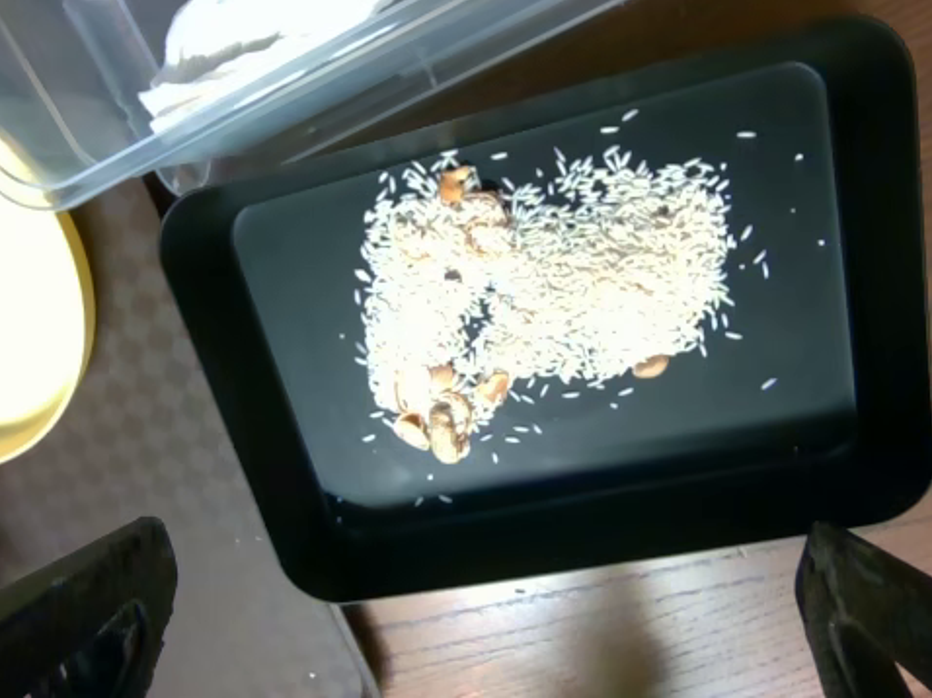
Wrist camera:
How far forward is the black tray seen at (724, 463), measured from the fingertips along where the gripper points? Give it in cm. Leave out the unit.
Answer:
16.8
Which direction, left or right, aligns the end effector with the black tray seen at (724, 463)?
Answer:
right
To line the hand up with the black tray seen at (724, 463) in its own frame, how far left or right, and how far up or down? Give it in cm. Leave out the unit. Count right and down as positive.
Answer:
11.1, 9.7
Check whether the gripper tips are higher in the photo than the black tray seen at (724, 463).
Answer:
no
